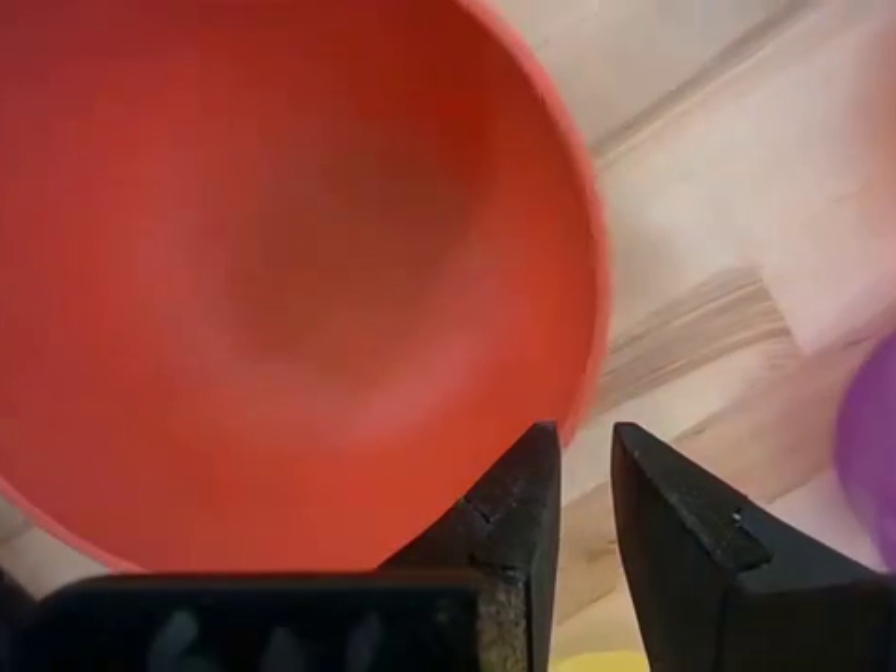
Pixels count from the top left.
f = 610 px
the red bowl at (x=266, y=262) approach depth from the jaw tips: 9 cm
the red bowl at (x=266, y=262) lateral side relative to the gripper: Left
